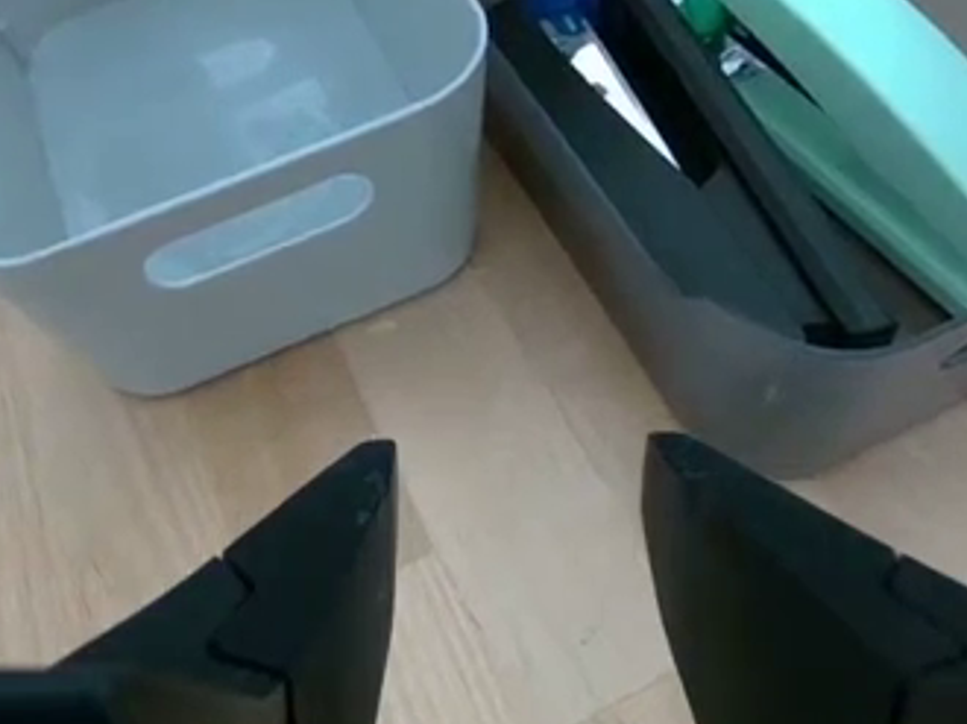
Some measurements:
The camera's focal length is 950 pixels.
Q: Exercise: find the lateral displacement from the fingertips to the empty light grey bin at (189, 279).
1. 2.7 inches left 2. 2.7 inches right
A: 1.
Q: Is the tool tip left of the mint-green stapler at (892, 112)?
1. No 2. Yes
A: 2.
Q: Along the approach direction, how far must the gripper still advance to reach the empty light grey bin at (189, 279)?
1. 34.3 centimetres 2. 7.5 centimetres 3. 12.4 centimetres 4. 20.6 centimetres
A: 3.
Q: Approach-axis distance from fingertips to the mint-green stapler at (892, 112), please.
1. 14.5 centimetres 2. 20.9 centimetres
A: 1.
